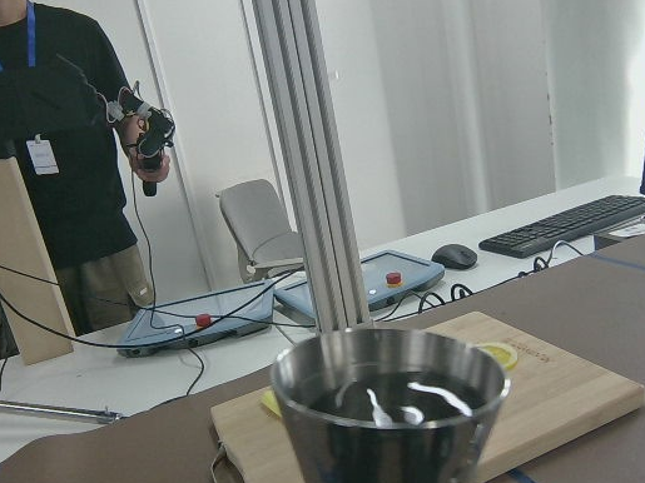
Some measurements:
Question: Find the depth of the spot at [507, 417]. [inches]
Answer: Approx. 18.6 inches.

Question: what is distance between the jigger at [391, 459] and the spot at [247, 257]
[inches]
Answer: Approx. 77.4 inches.

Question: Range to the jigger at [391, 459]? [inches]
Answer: Approx. 6.4 inches.

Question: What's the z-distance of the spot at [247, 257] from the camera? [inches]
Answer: Approx. 83.0 inches.

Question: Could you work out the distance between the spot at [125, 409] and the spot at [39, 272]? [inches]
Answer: Approx. 15.8 inches.

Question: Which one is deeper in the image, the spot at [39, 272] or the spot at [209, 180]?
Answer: The spot at [209, 180].

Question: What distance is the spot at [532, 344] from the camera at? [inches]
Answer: Approx. 22.8 inches.

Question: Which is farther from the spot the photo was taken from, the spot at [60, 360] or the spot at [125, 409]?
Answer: The spot at [60, 360].

